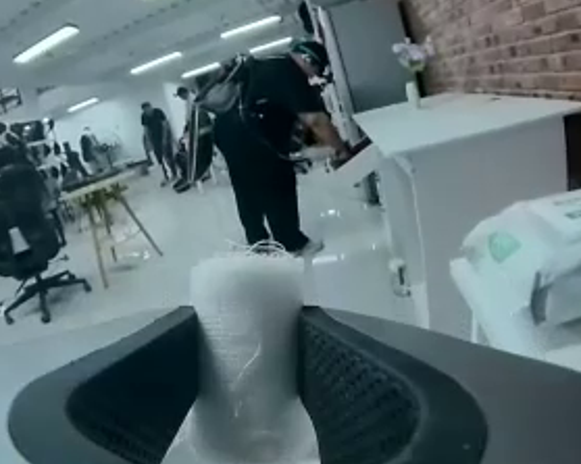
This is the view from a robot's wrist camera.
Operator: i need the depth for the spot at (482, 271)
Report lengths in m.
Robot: 0.209m.
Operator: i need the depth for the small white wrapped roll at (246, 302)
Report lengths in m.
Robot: 0.095m.
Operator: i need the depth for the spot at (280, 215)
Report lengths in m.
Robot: 1.789m.
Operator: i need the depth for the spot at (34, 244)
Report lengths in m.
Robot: 1.682m.
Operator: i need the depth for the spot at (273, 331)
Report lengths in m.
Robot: 0.099m.
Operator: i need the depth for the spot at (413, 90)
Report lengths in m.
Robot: 1.252m.
